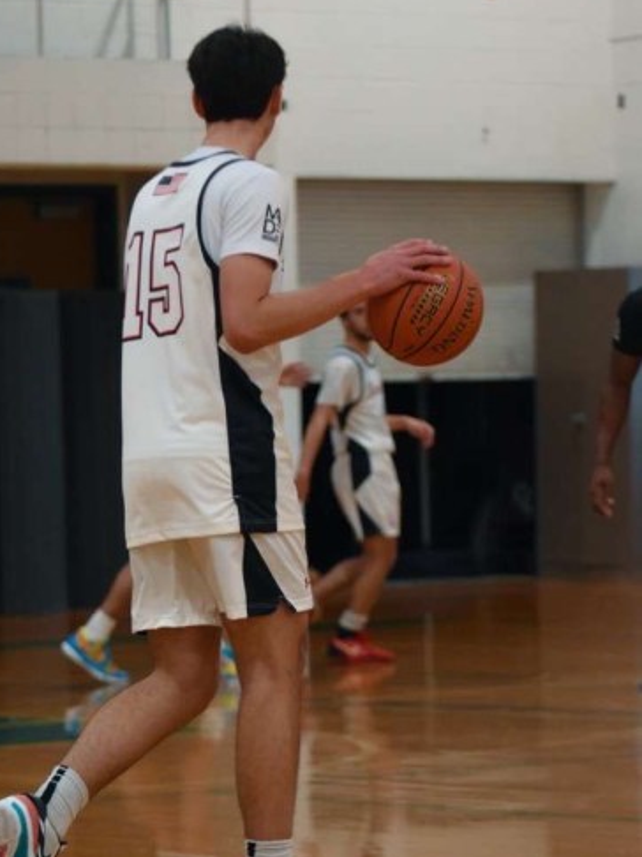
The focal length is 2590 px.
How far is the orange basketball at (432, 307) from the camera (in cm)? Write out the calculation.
Endpoints: (374, 342), (482, 288)
Physical size: about 29.8 cm
Apparent size = sqrt((482 - 374)^2 + (342 - 288)^2) = 121 px
Depth = focal length * physical size / apparent size = 2590 * 29.8 / 121 = 637.9 cm
